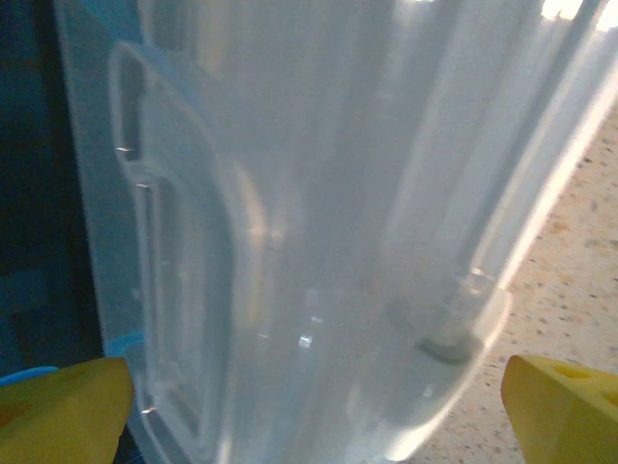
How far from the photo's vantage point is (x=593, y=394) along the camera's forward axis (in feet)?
0.225

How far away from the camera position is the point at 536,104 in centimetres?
13.6

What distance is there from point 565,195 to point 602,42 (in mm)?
51

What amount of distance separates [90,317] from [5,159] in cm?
13.9

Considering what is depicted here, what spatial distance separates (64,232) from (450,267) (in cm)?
21.6

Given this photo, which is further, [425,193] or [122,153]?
[122,153]

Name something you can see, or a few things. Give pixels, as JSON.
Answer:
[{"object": "case", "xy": [328, 214]}]

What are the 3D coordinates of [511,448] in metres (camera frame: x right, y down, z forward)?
(0.096, 0.101, 0.178)

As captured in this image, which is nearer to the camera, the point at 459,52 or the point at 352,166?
the point at 459,52

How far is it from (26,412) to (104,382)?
0.70 inches

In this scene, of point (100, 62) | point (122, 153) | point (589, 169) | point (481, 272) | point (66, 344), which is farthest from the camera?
point (66, 344)

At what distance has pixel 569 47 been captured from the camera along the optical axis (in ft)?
0.417

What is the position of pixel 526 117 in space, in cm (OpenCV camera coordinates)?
(8.0, -4.4, 13.9)

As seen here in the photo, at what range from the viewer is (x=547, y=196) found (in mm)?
143

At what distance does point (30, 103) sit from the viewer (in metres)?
0.172

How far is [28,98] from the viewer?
6.72 inches

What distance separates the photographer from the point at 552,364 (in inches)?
3.22

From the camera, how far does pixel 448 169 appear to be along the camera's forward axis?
0.490ft
